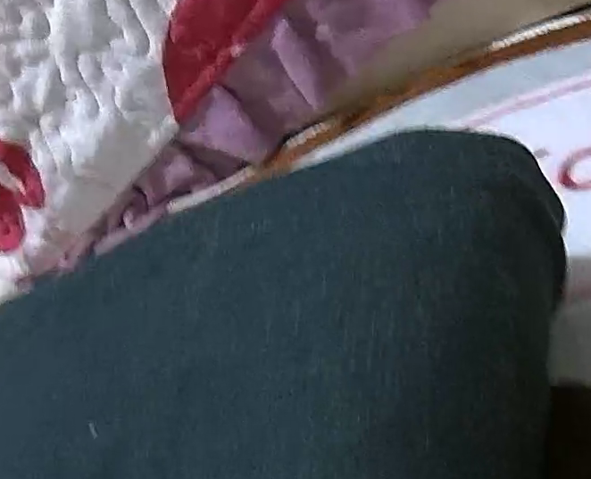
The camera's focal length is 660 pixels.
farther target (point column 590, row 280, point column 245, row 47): point column 245, row 47
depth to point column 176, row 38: 324mm
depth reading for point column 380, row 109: 315mm
